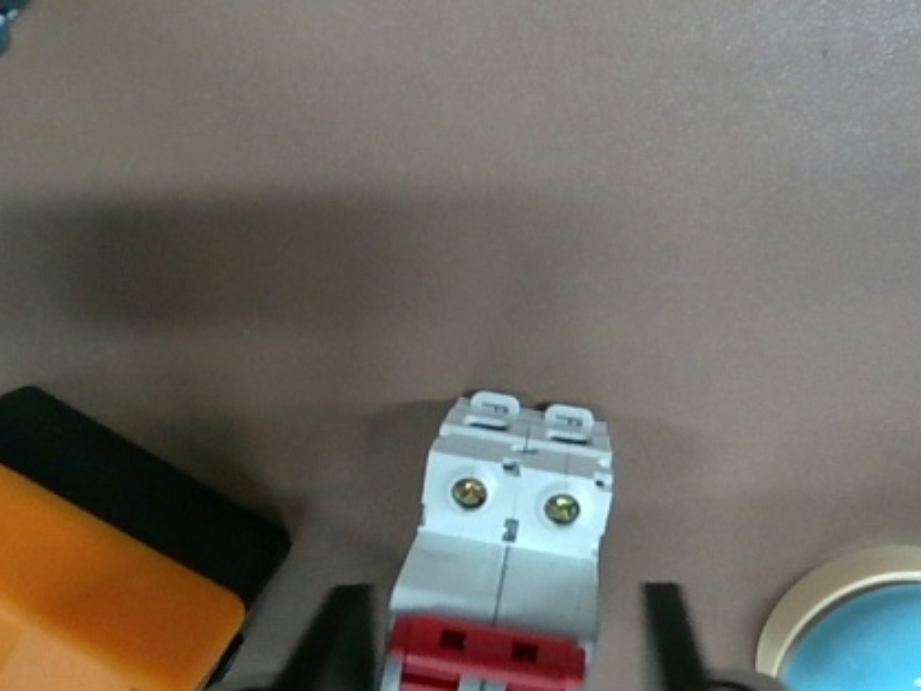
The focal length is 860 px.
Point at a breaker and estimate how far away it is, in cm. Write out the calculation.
Position in the image: (495, 592)
Opposite edges: (392, 597), (597, 628)
Size in the image = sqrt((597 - 392)^2 + (628 - 597)^2) = 207 px
Real size ≈ 3.5 cm
Distance from the camera = focal length * real size / size in the image = 860 * 3.5 / 207 = 14.5 cm
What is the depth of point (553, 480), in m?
0.161
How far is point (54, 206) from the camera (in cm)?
19.6
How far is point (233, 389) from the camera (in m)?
0.204
